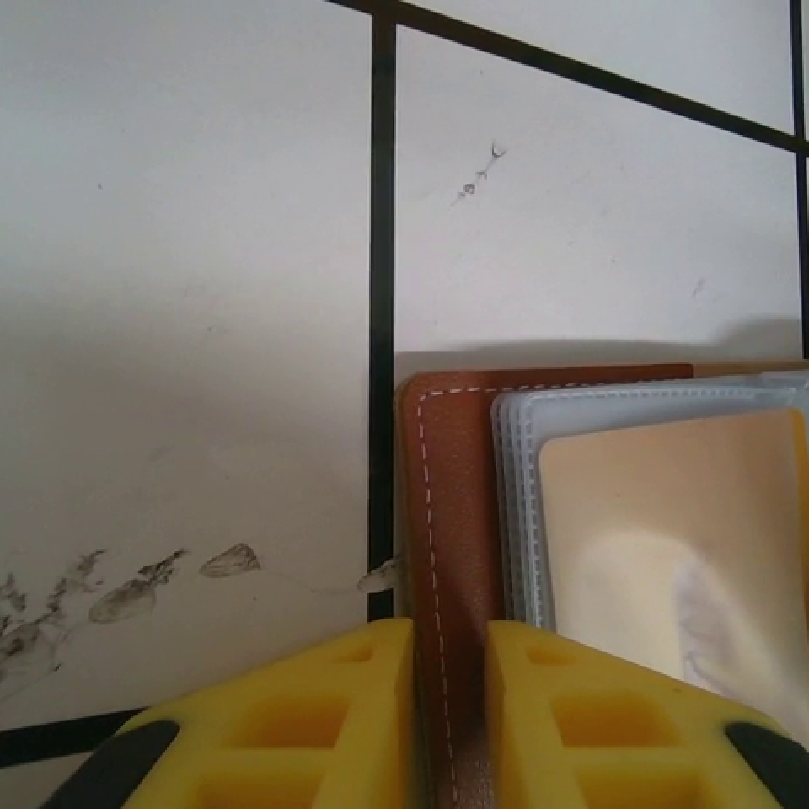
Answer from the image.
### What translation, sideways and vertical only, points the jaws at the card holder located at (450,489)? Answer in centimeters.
left 0.0 centimeters, up 2.0 centimeters

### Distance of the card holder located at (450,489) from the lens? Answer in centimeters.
9.4 centimeters

